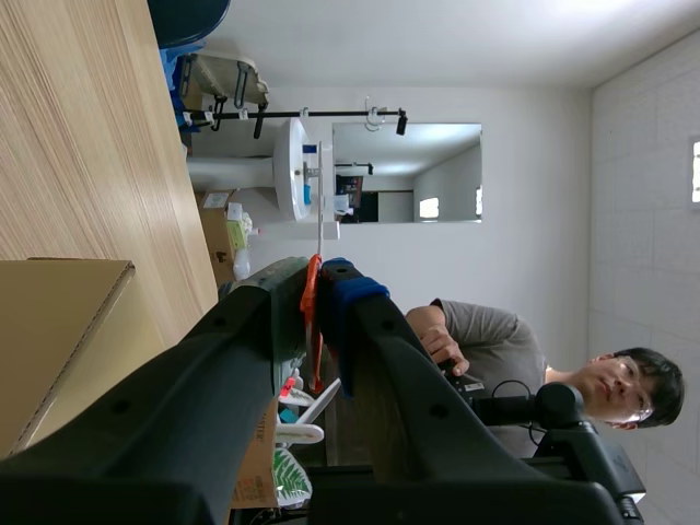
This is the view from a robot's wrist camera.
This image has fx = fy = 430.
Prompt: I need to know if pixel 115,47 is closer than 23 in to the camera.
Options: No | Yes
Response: Yes

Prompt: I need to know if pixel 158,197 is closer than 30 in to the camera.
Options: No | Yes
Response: Yes

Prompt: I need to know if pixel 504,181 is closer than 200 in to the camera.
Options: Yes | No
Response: Yes

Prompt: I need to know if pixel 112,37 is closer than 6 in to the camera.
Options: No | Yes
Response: No

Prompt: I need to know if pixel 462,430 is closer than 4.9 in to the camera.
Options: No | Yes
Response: Yes

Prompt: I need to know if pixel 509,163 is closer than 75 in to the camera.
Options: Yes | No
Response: No

